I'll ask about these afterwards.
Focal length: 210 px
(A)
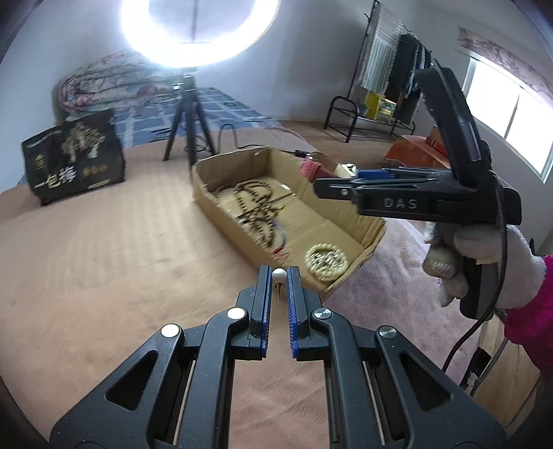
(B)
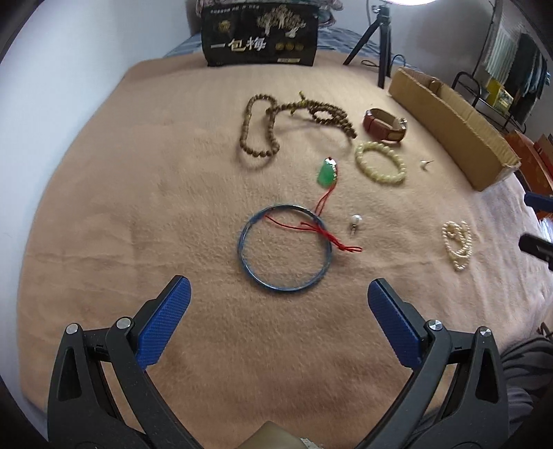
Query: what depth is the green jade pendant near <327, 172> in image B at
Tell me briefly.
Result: 0.195 m, roughly.
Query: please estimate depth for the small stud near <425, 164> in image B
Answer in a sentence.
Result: Its depth is about 0.215 m.
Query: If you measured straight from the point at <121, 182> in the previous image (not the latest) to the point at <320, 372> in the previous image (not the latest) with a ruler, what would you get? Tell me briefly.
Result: About 0.452 m apart.
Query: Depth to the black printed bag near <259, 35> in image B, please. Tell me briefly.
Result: 0.309 m from the camera.
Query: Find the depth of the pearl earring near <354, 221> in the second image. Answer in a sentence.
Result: The pearl earring near <354, 221> in the second image sits about 0.168 m away.
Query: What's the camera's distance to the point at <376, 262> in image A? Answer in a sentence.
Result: It's 0.305 m away.
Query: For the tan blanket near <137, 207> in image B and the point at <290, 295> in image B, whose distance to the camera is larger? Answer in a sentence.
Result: The tan blanket near <137, 207> in image B is the more distant one.
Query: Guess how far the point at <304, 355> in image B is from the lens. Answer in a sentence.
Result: It's 0.118 m away.
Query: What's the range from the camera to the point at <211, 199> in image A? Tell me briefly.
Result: Estimated at 0.248 m.
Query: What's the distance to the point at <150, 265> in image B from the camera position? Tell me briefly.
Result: Approximately 0.143 m.
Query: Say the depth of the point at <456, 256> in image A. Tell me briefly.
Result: About 0.121 m.
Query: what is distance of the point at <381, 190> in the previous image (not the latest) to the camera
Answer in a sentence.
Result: The camera is 0.117 m from the point at <381, 190> in the previous image (not the latest).
